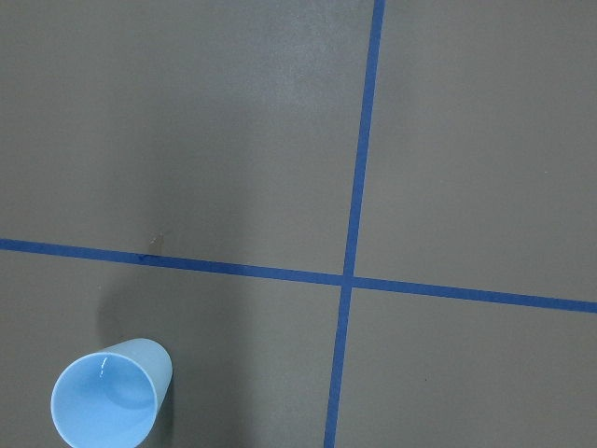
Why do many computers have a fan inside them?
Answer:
A fan moves air through the computer to keep its parts from overheating.
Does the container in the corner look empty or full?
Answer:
It looks empty
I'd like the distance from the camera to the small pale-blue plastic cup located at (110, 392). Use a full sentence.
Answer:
The small pale-blue plastic cup located at (110, 392) appears at a camera distance of 38 centimeters.
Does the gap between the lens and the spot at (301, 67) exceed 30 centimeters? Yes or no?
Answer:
Yes
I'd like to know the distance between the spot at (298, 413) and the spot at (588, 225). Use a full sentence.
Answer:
The Euclidean distance from the spot at (298, 413) to the spot at (588, 225) measures 33 centimeters.
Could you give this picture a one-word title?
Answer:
Crossroads
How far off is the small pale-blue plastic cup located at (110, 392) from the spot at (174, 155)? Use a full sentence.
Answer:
Taking depth into account, the spot at (174, 155) and the small pale-blue plastic cup located at (110, 392) are 22 centimeters apart.
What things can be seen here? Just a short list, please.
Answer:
A pale-blue cup, a grey surface, blue lines
